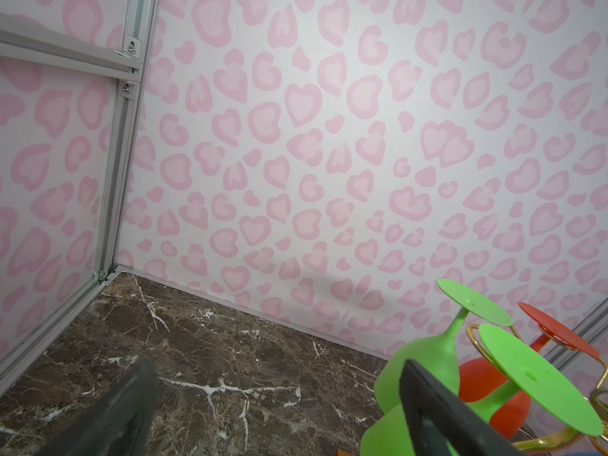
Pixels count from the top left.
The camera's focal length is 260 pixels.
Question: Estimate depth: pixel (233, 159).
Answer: It's about 51.4 cm away.

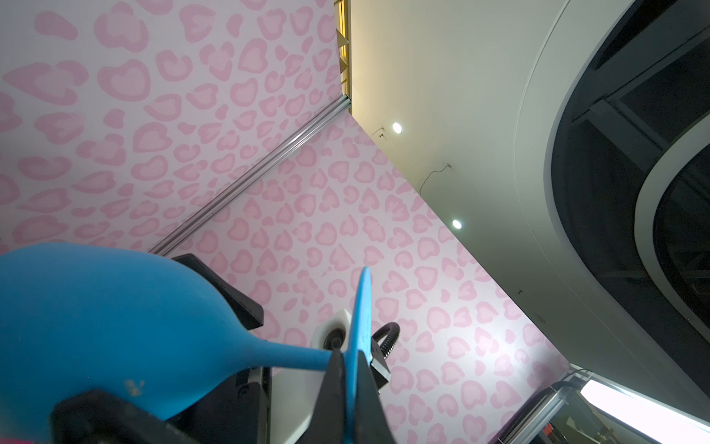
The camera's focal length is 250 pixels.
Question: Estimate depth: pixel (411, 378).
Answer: It's about 73.5 cm away.

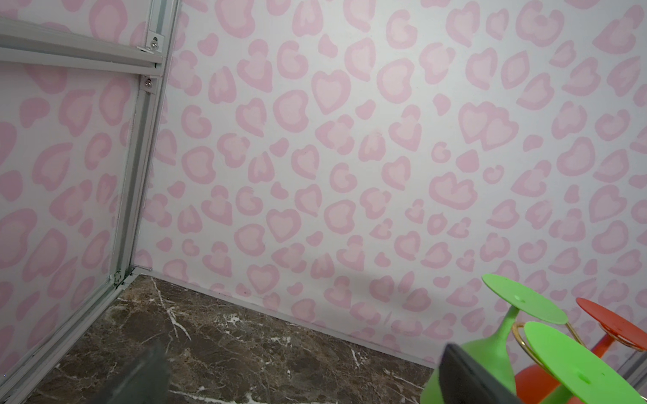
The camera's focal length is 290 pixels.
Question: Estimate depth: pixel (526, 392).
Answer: It's about 36.4 cm away.

